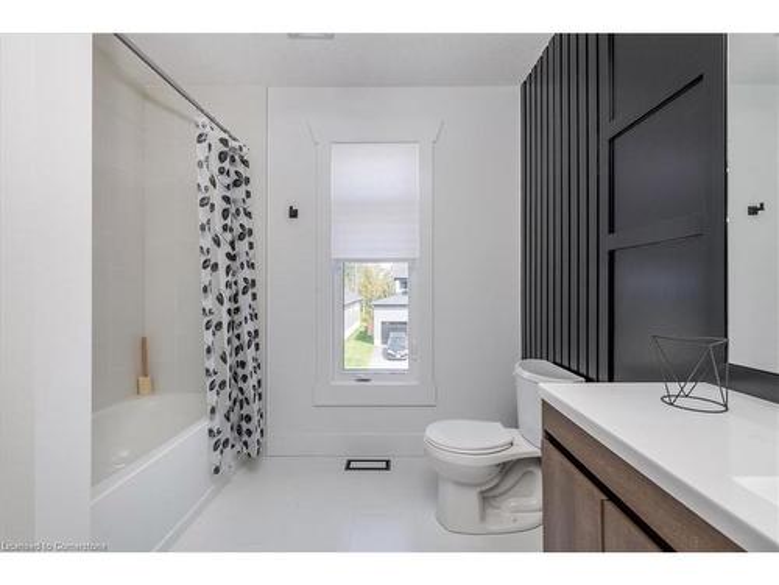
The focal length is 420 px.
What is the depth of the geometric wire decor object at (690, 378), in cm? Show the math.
Edges: (690, 336), (690, 411)
Actual span ≈ 19.9 cm
Span in the image = 411 - 336 = 75 px
Distance from the camera = focal length × actual span / span in the image = 420 × 19.9 / 75 = 111.4 cm
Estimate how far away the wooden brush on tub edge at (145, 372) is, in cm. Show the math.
Edges: (145, 336), (145, 395)
Actual span ≈ 35.2 cm
Span in the image = 395 - 336 = 59 px
Distance from the camera = focal length × actual span / span in the image = 420 × 35.2 / 59 = 250.6 cm
